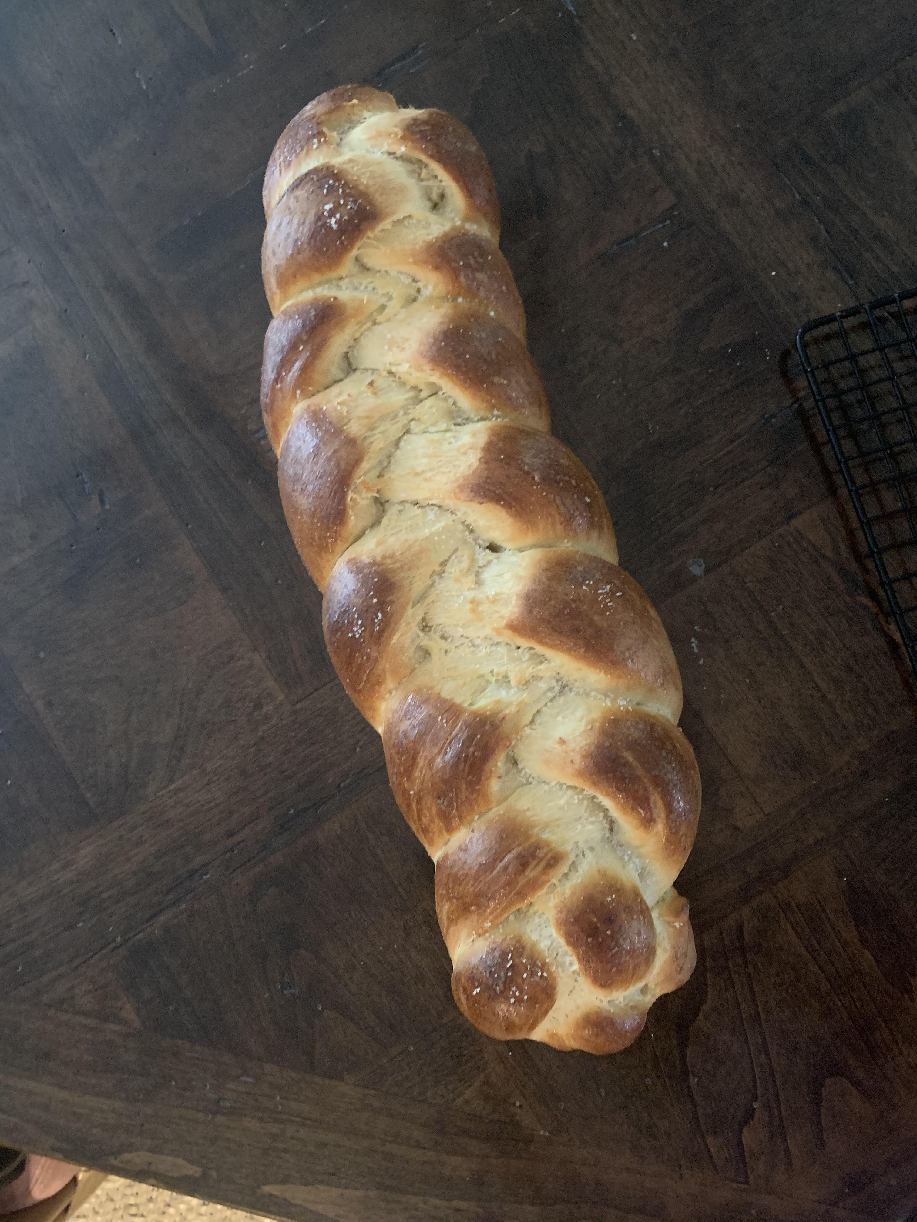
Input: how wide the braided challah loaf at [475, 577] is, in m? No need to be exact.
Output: 0.12 metres
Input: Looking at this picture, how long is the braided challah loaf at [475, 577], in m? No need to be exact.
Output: 0.39 metres
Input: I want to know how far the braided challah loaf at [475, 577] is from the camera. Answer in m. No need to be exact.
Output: 0.55 metres
